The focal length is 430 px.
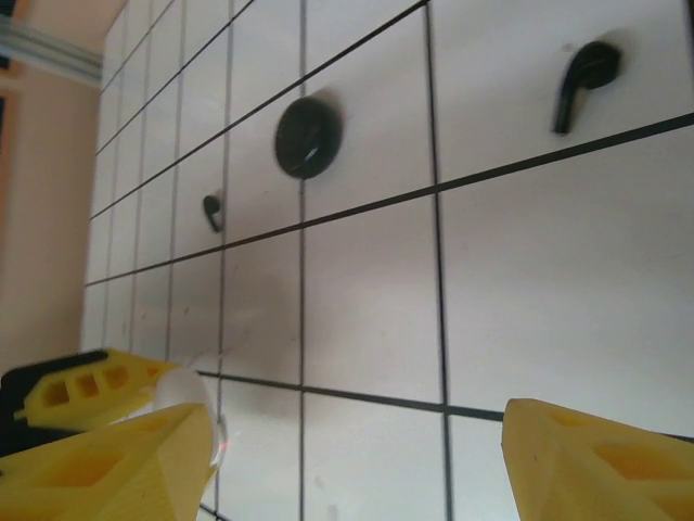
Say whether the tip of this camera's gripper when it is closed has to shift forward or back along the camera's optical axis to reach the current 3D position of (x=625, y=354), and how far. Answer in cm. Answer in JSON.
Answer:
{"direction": "forward", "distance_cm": 4.9}

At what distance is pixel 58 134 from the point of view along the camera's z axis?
69.2cm

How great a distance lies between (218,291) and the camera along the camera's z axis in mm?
341

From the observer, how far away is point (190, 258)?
1.259 feet

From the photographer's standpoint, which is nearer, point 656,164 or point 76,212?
point 656,164

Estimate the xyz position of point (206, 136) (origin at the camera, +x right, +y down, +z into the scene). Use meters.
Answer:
(-0.126, -0.116, 0.383)

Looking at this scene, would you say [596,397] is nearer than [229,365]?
Yes

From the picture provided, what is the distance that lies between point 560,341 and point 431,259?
0.066m

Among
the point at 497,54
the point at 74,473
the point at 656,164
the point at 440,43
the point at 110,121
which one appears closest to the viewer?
the point at 74,473

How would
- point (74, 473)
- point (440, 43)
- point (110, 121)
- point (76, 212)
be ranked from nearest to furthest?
point (74, 473) < point (440, 43) < point (110, 121) < point (76, 212)

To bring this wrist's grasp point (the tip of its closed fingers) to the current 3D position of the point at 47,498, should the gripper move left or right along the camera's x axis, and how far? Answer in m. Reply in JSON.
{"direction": "left", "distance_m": 0.043}

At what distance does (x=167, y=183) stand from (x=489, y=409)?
385mm

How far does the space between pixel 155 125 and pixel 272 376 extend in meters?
0.347

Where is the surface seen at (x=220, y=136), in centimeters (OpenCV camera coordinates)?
(-10.7, -10.9, 36.3)

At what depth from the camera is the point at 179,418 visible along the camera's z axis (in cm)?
8.0

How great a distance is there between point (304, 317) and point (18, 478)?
201 millimetres

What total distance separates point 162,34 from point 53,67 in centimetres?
34.2

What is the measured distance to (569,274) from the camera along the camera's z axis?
0.156m

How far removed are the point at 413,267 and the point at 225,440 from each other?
0.673ft

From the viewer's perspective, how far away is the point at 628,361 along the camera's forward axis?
0.462ft

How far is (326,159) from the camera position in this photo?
249mm

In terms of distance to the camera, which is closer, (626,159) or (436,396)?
(626,159)

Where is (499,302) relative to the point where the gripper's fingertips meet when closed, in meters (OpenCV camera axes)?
(0.060, -0.019, 0.082)

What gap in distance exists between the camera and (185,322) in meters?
0.377

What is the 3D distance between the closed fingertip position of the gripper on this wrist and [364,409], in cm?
13.4

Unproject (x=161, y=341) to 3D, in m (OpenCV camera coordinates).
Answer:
(-0.179, 0.074, 0.411)

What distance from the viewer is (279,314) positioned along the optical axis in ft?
0.920
